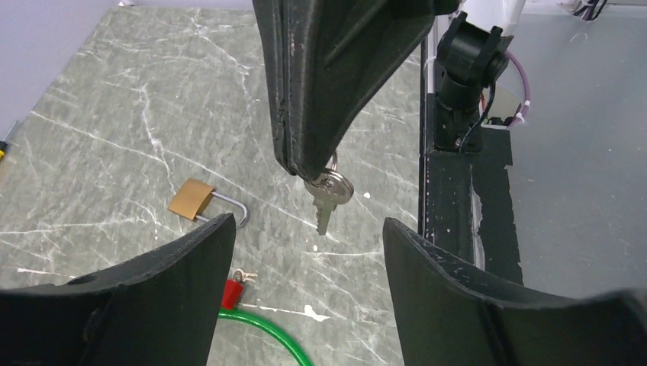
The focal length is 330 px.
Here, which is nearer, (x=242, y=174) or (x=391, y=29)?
(x=391, y=29)

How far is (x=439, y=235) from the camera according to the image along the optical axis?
0.438 metres

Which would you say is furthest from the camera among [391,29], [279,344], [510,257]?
[510,257]

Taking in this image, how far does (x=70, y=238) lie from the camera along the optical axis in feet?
1.554

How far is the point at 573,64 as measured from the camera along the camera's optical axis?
1.874 feet

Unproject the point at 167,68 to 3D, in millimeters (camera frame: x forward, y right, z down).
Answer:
(640, -304, -229)

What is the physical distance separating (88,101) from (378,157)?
0.544 m

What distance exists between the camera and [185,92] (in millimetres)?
604

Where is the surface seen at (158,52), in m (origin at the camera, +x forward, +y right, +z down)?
(0.666, -0.335, -0.271)

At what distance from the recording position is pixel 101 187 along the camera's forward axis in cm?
51.3

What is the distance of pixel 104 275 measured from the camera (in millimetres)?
80

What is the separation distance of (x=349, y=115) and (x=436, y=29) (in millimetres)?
624

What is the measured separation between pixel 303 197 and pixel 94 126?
0.407 m

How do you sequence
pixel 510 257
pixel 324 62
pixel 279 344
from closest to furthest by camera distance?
pixel 324 62, pixel 279 344, pixel 510 257

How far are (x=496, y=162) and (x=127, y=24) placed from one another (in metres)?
0.798

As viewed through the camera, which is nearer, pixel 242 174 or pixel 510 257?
pixel 510 257

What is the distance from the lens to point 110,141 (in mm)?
559

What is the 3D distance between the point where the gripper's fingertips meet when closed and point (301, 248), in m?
0.302

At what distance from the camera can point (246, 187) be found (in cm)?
49.6

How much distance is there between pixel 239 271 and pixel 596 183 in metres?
0.507

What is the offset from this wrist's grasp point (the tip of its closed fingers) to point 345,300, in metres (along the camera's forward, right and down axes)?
(0.257, 0.034, 0.126)

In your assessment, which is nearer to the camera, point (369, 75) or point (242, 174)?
point (369, 75)

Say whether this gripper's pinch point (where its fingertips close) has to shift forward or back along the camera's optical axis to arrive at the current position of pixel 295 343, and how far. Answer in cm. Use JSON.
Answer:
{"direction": "forward", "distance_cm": 23.2}

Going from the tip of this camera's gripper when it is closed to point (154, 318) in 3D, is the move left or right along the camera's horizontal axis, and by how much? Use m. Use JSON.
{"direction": "left", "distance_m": 0.034}

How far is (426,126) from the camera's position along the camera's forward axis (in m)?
0.528

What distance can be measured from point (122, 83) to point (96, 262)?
1.172ft

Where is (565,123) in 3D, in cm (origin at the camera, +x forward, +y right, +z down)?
(51.0, 38.0, -9.6)
